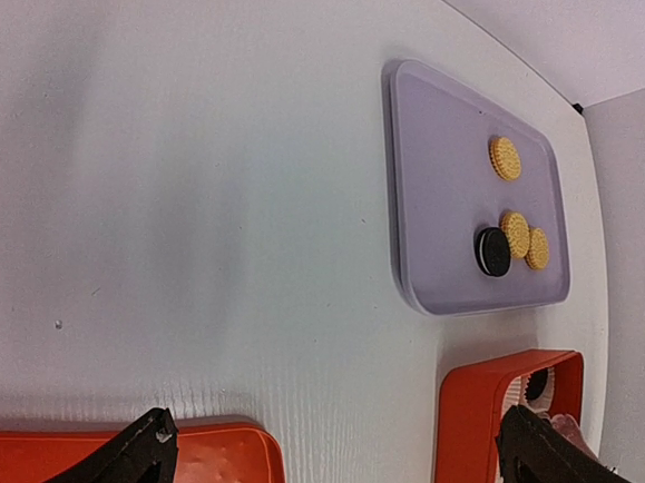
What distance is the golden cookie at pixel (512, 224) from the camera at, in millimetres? 356
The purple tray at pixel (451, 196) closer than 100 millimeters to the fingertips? Nope
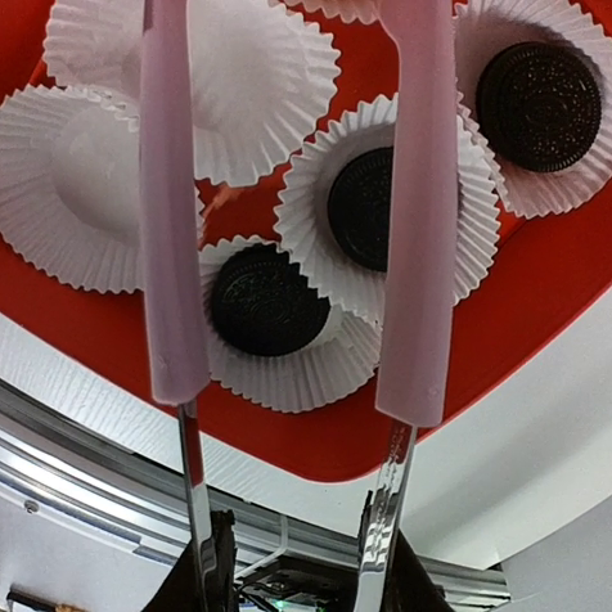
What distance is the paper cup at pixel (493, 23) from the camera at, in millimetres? 106
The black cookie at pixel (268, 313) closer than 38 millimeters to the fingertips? Nope
